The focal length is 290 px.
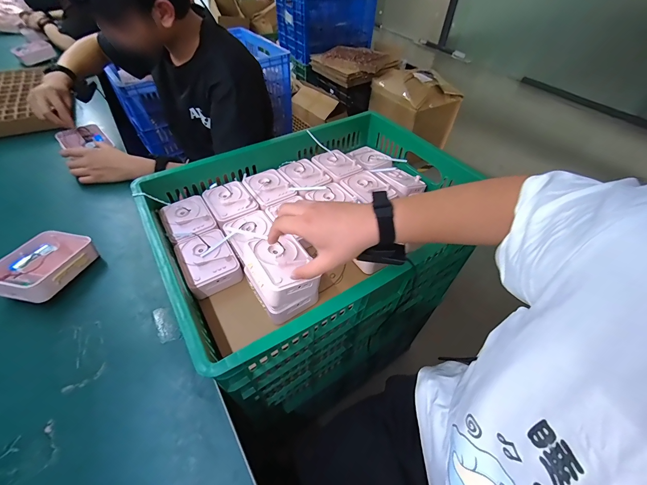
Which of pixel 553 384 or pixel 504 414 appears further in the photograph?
pixel 504 414

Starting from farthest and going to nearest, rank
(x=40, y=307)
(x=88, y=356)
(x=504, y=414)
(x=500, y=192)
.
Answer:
1. (x=40, y=307)
2. (x=88, y=356)
3. (x=500, y=192)
4. (x=504, y=414)

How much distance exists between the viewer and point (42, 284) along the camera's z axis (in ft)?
1.494

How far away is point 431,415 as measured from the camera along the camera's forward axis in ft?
1.501

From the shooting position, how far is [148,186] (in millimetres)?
604

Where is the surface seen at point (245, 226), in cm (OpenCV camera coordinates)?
(-16.6, -3.4, 60.3)

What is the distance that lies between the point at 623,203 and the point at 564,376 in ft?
0.456

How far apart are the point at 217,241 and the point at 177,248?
2.97 inches

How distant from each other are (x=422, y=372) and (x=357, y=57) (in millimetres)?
1881

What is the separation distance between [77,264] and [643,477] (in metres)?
0.713

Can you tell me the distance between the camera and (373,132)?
2.778 ft

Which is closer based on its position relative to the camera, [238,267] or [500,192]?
[500,192]

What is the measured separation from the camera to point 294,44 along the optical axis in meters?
2.082

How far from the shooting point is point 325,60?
1844 millimetres

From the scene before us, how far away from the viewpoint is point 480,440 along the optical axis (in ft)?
1.015

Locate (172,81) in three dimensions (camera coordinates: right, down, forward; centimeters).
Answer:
(-40.7, -43.4, 77.3)

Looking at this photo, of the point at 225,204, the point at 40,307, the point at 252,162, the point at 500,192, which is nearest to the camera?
the point at 500,192

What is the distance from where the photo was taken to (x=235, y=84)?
0.677m

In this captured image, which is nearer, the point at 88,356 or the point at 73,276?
the point at 88,356

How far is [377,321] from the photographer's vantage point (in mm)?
656

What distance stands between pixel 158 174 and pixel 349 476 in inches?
26.31

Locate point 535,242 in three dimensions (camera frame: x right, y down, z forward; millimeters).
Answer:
(219, 0, 296)

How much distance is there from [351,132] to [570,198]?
0.625 m
